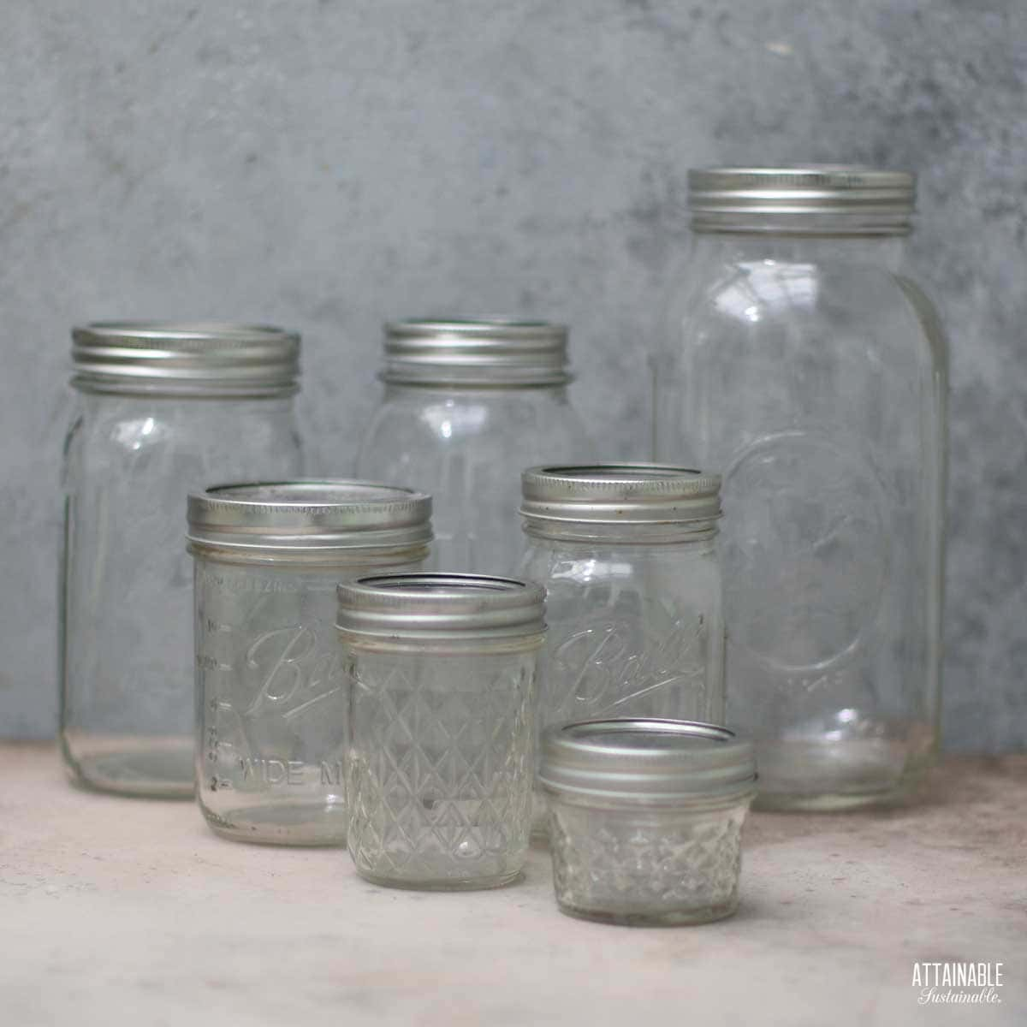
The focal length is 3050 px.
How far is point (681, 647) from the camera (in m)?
1.09
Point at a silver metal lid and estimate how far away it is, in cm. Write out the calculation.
Position in the image: (306, 520)
Endpoints: (189, 523), (430, 519)
Size in pixels = sqrt((430 - 189)**2 + (523 - 519)**2) = 241 px
Real size ~ 8.5 cm
Depth = focal length * real size / size in pixels = 3050 * 8.5 / 241 = 107.6 cm
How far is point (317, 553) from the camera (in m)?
1.08
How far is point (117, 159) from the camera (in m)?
1.28
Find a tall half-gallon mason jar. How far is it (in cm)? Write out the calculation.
Position in the image: (815, 469)
Endpoints: (784, 171), (851, 803)
Size in pixels = sqrt((851 - 784)**2 + (803 - 171)**2) = 636 px
Real size ~ 24.6 cm
Depth = focal length * real size / size in pixels = 3050 * 24.6 / 636 = 118.0 cm
